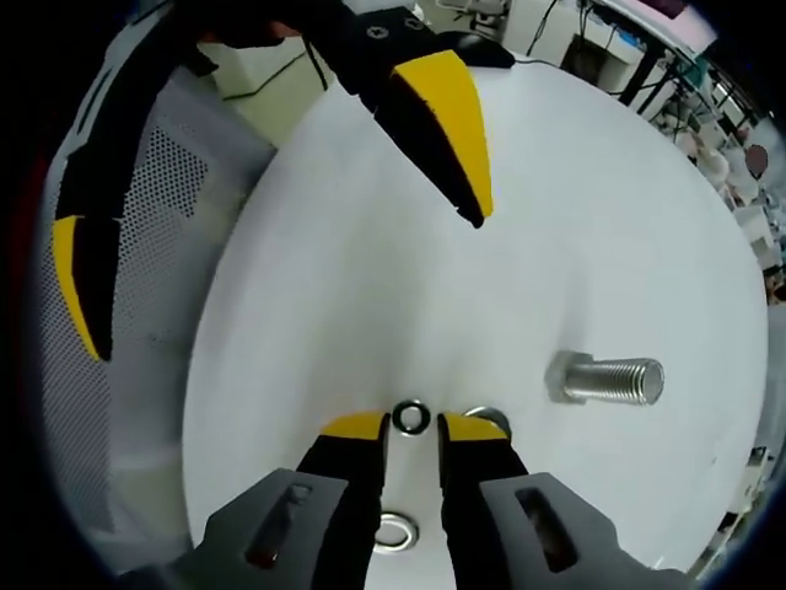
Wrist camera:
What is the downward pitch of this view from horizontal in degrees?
76
